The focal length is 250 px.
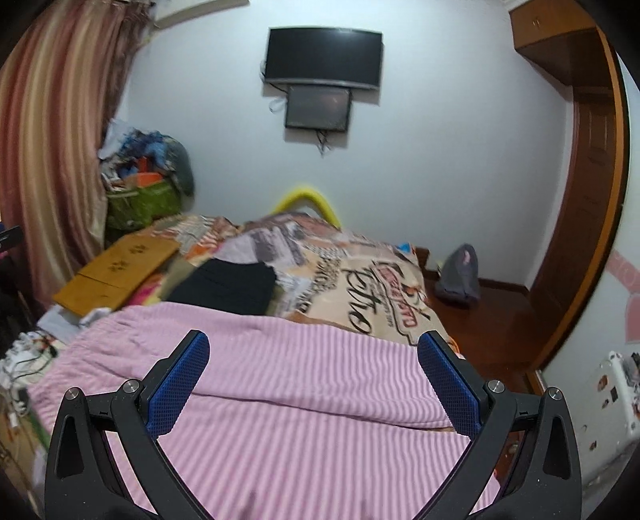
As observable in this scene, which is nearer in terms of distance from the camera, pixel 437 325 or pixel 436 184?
pixel 437 325

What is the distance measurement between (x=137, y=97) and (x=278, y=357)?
231.8 centimetres

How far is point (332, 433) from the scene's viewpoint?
255 mm

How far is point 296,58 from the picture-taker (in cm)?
111.8

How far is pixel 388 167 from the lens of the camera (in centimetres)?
146.1

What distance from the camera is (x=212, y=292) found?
20.53 inches

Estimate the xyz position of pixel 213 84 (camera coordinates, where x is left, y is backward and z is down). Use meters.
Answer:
(0.695, -1.287, -1.281)

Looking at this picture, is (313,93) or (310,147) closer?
(313,93)

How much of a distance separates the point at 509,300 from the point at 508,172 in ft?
3.390

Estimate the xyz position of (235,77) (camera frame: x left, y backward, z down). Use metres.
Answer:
(0.529, -1.261, -1.288)

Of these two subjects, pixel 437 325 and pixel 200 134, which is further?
pixel 200 134

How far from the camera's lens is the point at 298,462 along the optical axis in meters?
0.215

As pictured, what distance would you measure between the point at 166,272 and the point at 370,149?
52.93 inches

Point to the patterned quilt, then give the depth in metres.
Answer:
[360, 272], 0.693 metres

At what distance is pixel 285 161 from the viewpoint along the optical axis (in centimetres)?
153.1

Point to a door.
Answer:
(580,220)

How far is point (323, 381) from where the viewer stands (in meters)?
0.338

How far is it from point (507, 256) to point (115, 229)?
3153mm

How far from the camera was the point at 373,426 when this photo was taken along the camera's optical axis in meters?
0.277
